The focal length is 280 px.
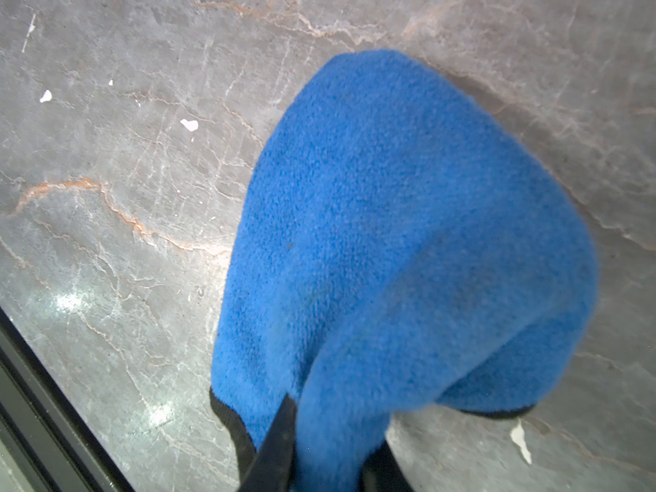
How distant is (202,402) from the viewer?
0.160 metres

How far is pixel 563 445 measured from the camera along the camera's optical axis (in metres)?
0.119

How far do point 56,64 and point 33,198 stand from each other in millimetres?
86

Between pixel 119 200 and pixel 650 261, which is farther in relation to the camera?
pixel 119 200

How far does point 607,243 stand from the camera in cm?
11.4

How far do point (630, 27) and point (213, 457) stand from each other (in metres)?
0.275

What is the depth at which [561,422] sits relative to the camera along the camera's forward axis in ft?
0.391

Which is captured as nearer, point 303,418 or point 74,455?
point 303,418

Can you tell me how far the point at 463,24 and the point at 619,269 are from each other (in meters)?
0.117

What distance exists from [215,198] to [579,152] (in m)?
0.173

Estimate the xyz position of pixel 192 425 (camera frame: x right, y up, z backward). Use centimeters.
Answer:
(-8.0, -9.9, -16.2)

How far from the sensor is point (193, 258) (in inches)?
6.26

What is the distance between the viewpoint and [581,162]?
0.115m

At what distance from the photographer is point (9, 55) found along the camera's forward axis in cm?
19.0

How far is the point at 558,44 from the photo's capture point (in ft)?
0.381

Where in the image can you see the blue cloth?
[398, 238]

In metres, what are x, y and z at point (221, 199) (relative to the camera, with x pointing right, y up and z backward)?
(-0.060, 0.024, -0.154)

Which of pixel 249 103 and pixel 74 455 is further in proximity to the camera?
pixel 74 455
